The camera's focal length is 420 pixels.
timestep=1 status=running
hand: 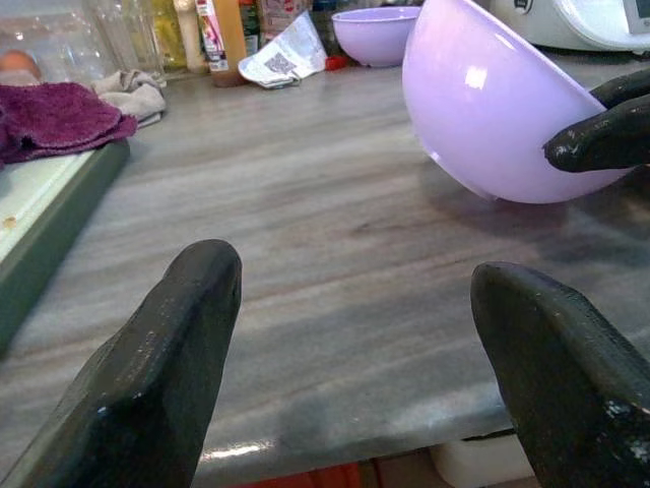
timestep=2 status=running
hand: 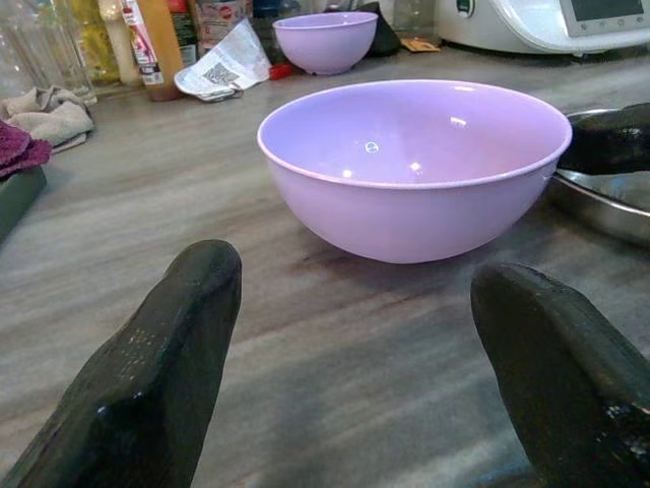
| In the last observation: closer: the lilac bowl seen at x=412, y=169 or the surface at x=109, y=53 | lilac bowl seen at x=412, y=169 |
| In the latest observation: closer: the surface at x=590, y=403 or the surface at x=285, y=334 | surface at x=590, y=403 |
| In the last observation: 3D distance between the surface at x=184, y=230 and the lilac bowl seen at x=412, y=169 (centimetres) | 14.4 |
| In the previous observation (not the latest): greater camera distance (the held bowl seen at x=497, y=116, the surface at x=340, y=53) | surface at x=340, y=53 |
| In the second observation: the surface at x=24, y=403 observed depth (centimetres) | 15.7 |
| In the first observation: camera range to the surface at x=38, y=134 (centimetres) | 32.4 |
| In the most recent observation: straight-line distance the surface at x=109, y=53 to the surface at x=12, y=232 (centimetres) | 40.6 |
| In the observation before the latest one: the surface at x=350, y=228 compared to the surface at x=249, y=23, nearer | surface at x=350, y=228 |
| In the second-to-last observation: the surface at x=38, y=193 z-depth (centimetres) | 26.5 |
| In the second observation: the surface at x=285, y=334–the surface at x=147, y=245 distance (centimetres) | 11.7 |
